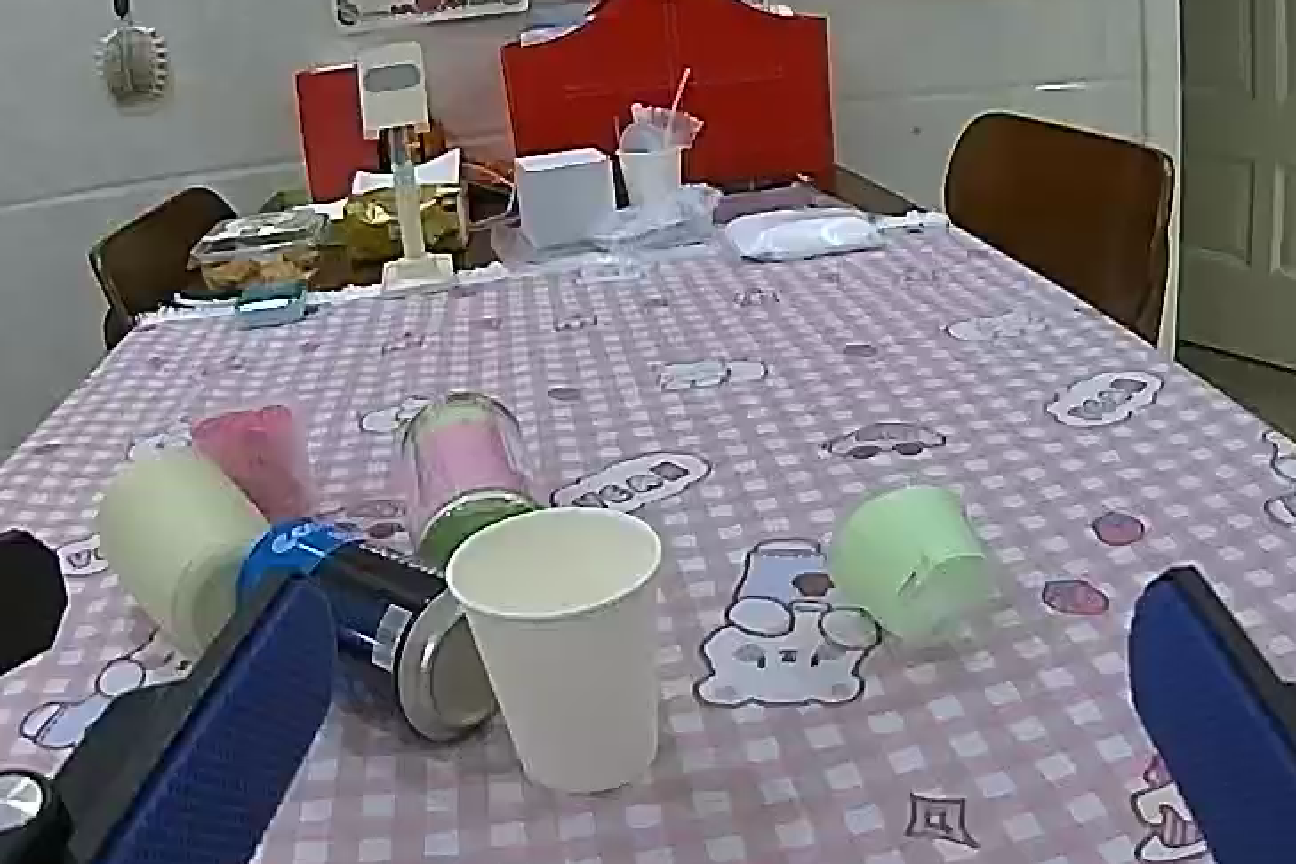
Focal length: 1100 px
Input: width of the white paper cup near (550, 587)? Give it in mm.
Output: 59 mm
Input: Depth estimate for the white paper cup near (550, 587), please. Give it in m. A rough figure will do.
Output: Maybe 0.36 m.
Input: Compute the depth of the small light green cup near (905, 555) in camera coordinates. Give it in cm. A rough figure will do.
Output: I'd say 42 cm.
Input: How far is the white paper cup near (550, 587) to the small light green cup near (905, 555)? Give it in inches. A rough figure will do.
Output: 6 in or so.
